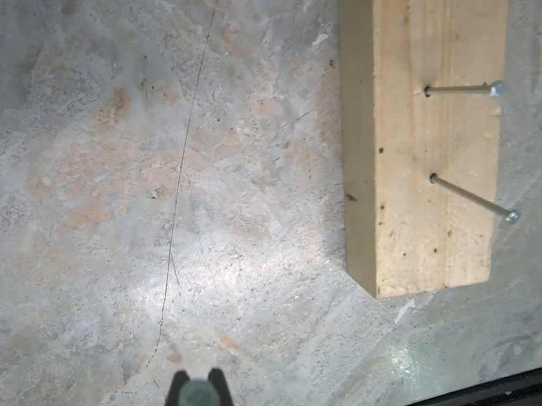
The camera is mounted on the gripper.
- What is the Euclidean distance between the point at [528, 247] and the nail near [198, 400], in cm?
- 31.2 centimetres
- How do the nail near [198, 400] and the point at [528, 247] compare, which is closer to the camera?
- The nail near [198, 400]
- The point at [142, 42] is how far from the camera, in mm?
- 194 millimetres
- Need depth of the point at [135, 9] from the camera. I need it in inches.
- 7.4 inches
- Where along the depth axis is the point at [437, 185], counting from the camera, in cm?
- 22.5 centimetres
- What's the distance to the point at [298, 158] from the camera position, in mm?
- 238 millimetres
